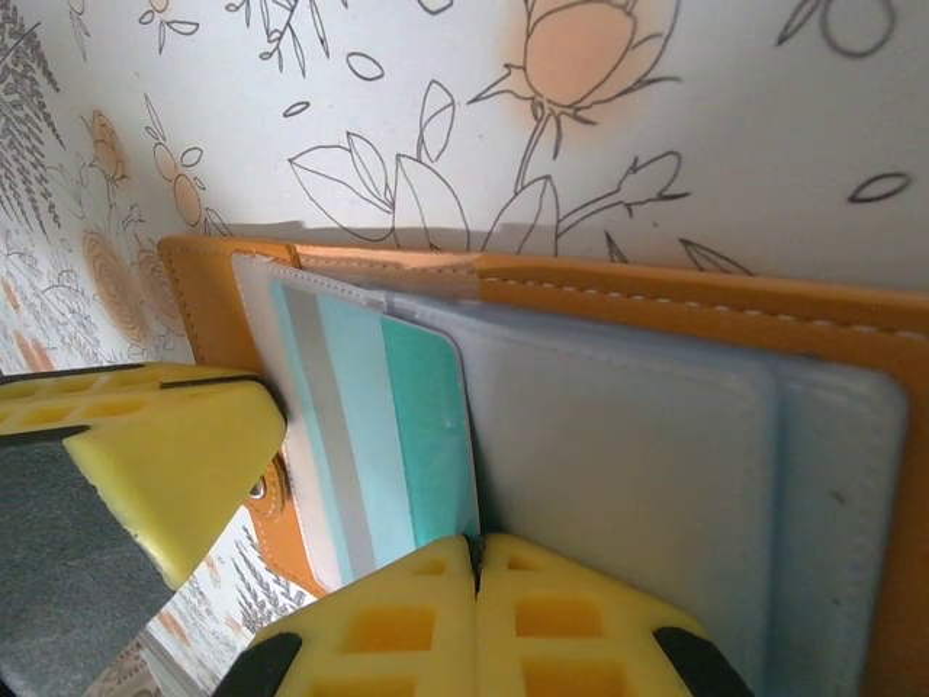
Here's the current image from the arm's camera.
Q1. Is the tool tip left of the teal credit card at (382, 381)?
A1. no

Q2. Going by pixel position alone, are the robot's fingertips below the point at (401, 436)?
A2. Yes.

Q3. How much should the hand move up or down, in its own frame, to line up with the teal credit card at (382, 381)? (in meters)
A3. You'd move 0.027m up.

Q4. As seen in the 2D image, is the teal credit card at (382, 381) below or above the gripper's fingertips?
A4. In the 2D image, the teal credit card at (382, 381) is above the gripper's fingertips.

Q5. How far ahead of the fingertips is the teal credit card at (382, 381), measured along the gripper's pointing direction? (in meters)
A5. About 0.013m along the axis.

